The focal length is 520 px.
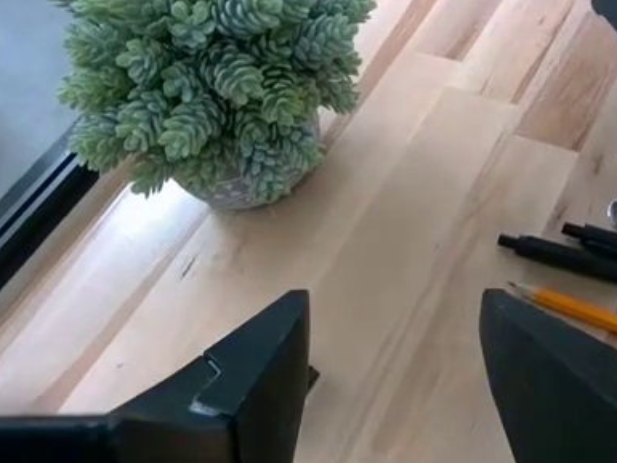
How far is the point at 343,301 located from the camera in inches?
10.33

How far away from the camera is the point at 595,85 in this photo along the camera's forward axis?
28.5 centimetres

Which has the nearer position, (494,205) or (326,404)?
(326,404)

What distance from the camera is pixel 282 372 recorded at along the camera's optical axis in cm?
8.2

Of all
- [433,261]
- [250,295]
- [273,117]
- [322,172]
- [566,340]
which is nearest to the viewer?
[566,340]

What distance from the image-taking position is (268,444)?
3.03 inches

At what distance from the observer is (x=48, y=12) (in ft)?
7.721

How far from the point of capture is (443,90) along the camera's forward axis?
1.038 ft

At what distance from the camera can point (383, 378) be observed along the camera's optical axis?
0.776 feet

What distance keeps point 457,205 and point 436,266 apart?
0.038m

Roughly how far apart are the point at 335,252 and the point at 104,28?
0.149 meters

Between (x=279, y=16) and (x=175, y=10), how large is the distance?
4.1 centimetres

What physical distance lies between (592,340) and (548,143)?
227mm

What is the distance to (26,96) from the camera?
2072 millimetres

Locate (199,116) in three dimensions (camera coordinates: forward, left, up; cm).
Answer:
(21.5, 4.4, 4.7)

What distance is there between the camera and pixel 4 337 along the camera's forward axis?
1.039 ft

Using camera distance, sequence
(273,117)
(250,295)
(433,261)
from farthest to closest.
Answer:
(250,295), (433,261), (273,117)

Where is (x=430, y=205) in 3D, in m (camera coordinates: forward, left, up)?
(0.277, -0.066, 0.014)

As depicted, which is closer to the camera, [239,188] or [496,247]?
[496,247]

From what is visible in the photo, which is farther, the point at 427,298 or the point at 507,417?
the point at 427,298

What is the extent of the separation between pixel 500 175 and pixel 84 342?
0.806 feet

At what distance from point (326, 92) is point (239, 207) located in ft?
0.282

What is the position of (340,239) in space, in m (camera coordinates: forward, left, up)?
(0.283, -0.018, -0.004)
